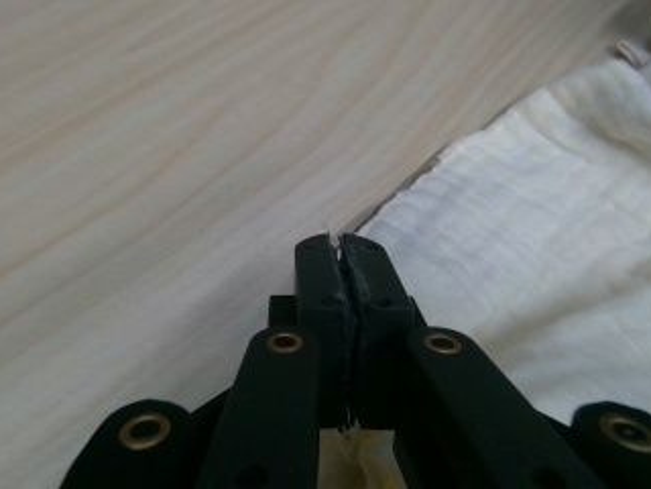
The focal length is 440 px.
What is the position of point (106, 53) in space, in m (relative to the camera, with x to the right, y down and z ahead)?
(-0.086, -0.075, 0.168)

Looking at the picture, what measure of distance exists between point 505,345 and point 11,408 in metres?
0.134

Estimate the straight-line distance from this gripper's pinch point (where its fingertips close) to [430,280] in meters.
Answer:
0.042

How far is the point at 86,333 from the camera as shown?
0.391 feet

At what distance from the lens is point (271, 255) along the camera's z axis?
138 mm

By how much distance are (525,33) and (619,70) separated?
4.2 cm

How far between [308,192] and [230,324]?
52mm

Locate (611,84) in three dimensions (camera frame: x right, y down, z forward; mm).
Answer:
(118, -66, 189)

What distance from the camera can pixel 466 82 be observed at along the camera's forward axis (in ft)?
0.612

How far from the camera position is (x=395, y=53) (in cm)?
18.9

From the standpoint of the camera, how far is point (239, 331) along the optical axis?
4.95 inches

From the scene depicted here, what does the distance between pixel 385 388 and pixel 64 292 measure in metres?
0.097

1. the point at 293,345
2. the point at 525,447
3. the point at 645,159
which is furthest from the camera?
the point at 645,159

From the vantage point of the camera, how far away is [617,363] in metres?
0.138

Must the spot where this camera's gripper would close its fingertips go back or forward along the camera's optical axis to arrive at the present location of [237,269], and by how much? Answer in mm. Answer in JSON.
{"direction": "forward", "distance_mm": 20}

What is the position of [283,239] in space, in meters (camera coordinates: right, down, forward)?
(-0.014, -0.002, 0.141)

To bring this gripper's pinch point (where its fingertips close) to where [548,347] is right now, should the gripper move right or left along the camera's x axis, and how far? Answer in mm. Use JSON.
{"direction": "right", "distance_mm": 62}

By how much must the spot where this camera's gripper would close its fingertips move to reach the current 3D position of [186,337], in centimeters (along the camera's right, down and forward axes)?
(-4.2, 1.9, 0.9)

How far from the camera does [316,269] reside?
9.3 cm

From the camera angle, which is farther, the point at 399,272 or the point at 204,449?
the point at 399,272

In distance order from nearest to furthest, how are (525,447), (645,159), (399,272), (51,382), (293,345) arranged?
(525,447) → (293,345) → (51,382) → (399,272) → (645,159)

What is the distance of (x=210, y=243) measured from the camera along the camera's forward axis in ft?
0.449

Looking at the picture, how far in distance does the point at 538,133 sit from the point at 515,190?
0.032 meters

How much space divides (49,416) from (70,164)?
8.1cm

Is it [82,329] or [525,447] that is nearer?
[525,447]

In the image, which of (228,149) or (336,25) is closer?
(228,149)

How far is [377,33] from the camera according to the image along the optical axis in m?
0.193
